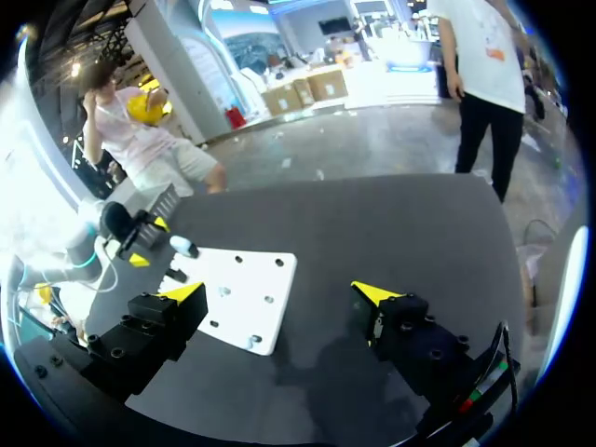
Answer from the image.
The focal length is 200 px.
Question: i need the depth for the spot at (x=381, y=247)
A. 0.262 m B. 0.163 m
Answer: A. 0.262 m

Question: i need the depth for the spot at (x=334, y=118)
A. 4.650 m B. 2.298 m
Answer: B. 2.298 m

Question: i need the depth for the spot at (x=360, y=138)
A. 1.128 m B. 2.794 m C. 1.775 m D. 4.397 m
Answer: C. 1.775 m

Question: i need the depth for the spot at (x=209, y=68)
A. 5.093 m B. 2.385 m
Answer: B. 2.385 m

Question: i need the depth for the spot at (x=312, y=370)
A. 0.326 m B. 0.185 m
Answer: B. 0.185 m

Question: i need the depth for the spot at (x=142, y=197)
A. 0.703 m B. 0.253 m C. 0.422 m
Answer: A. 0.703 m

